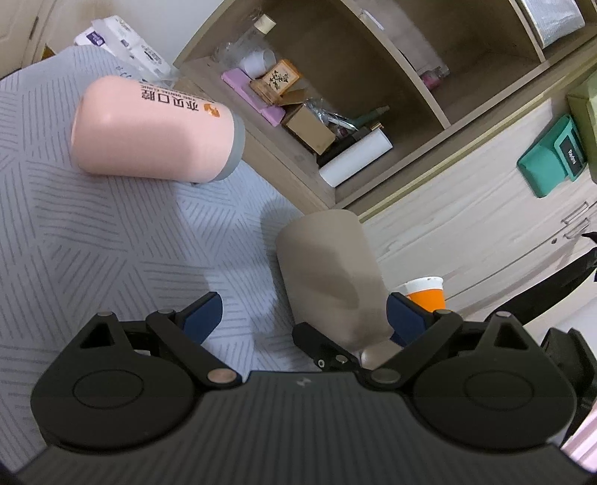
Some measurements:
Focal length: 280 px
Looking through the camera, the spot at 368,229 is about 57.2 centimeters away.
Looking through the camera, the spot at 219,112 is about 16.5 centimeters away.
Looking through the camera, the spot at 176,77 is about 44.7 centimeters away.
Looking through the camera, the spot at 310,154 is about 65.6 centimeters away.
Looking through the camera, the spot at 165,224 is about 16.7 centimeters away.
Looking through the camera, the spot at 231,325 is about 16.9 centimeters away.
